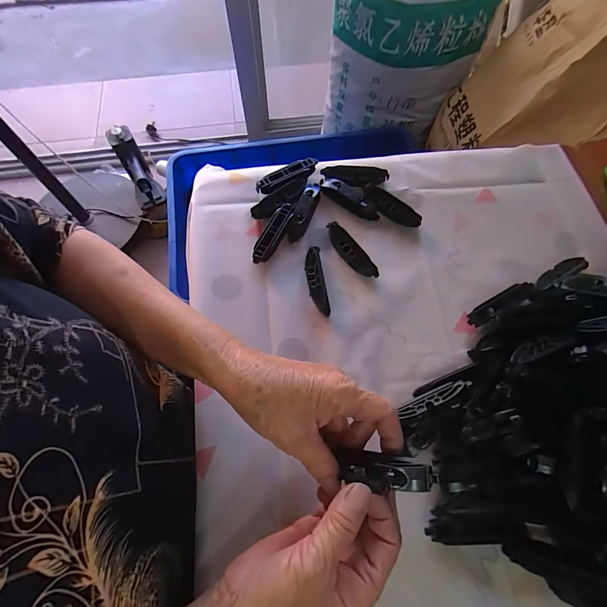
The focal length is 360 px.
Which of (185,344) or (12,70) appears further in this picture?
(12,70)

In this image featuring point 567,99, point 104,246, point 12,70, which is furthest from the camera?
point 12,70

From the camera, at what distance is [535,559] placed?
0.284 m

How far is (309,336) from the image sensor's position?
1.211 feet

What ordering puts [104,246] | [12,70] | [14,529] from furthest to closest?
[12,70] → [104,246] → [14,529]

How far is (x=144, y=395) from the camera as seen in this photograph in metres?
0.273

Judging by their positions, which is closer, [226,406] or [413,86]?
[226,406]

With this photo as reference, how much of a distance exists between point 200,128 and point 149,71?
1.518 ft

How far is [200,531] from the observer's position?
0.288 m

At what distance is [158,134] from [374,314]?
1.202m

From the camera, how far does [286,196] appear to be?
41.8 centimetres

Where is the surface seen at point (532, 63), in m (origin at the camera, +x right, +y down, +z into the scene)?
(0.394, -0.413, 0.613)

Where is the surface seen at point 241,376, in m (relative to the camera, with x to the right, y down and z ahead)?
(-0.044, 0.052, 0.252)

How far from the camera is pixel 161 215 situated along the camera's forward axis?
3.400 ft

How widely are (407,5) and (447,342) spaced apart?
655 millimetres

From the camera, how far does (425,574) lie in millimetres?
290

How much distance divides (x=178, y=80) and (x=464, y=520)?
1.566m

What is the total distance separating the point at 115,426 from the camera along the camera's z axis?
23.5 centimetres

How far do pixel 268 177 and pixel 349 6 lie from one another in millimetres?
535

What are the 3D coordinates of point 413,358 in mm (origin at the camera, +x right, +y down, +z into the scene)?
(112, 56, 365)

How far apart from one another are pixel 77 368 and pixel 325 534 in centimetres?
18.4

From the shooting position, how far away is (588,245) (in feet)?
1.296

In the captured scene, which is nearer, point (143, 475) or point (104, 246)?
point (143, 475)
